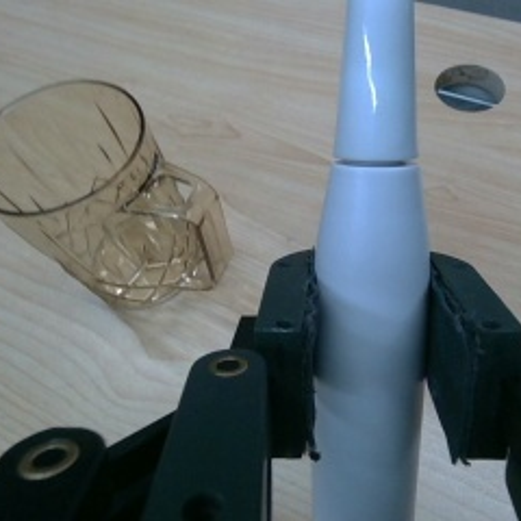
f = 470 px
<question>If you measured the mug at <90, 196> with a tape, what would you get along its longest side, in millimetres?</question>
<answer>128 millimetres.</answer>
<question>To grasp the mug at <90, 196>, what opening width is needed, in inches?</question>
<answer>2.8 inches.</answer>
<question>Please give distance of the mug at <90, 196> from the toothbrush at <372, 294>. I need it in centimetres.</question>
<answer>14.7 centimetres.</answer>
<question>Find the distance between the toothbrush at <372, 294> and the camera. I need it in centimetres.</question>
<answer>8.6 centimetres.</answer>
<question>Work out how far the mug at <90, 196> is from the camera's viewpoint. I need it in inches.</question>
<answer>7.3 inches.</answer>
